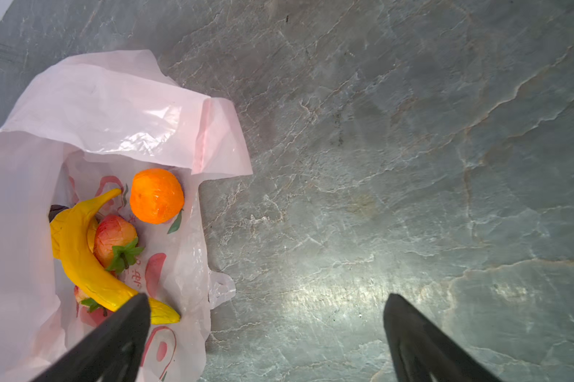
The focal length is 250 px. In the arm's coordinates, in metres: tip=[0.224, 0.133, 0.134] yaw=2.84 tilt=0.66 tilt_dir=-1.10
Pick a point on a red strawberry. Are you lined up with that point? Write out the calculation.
Red strawberry: at (113, 235)
Where the gripper would land if it went straight down: (337, 235)
Error right in the picture ≈ -0.260 m
Error up in the picture ≈ -0.026 m
Picture right, in the arm's axes = (cos(yaw), sin(yaw)) = (cos(2.84), sin(2.84)) = (-0.955, 0.297)
Picture up, in the arm's axes = (-sin(yaw), cos(yaw)) = (-0.297, -0.955)
Move = error right × picture right + error up × picture up = -0.260 × (-0.955, 0.297) + (-0.026) × (-0.297, -0.955) = (0.256, -0.052) m
New position = tip + move = (0.224, 0.133) + (0.256, -0.052) = (0.480, 0.081) m
Length of the move = √(0.256² + (-0.052)²) = 0.261 m
Lined up (within 0.02 m)? 0.261 ≥ 0.02, so no
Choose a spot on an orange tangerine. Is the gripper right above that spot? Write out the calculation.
Orange tangerine: at (156, 195)
Where the gripper would land if it went straight down: (337, 235)
Error right in the picture ≈ -0.182 m
Error up in the picture ≈ 0.023 m
Picture right, in the arm's axes = (cos(yaw), sin(yaw)) = (cos(2.84), sin(2.84)) = (-0.955, 0.297)
Picture up, in the arm's axes = (-sin(yaw), cos(yaw)) = (-0.297, -0.955)
Move = error right × picture right + error up × picture up = -0.182 × (-0.955, 0.297) + 0.023 × (-0.297, -0.955) = (0.167, -0.076) m
New position = tip + move = (0.224, 0.133) + (0.167, -0.076) = (0.391, 0.057) m
Length of the move = √(0.167² + (-0.076)²) = 0.183 m
Lined up (within 0.02 m)? 0.183 ≥ 0.02, so no
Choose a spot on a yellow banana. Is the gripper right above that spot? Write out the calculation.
Yellow banana: at (82, 252)
Where the gripper would land if it went straight down: (337, 235)
Error right in the picture ≈ -0.273 m
Error up in the picture ≈ -0.041 m
Picture right, in the arm's axes = (cos(yaw), sin(yaw)) = (cos(2.84), sin(2.84)) = (-0.955, 0.297)
Picture up, in the arm's axes = (-sin(yaw), cos(yaw)) = (-0.297, -0.955)
Move = error right × picture right + error up × picture up = -0.273 × (-0.955, 0.297) + (-0.041) × (-0.297, -0.955) = (0.273, -0.042) m
New position = tip + move = (0.224, 0.133) + (0.273, -0.042) = (0.497, 0.091) m
Length of the move = √(0.273² + (-0.042)²) = 0.276 m
Lined up (within 0.02 m)? 0.276 ≥ 0.02, so no
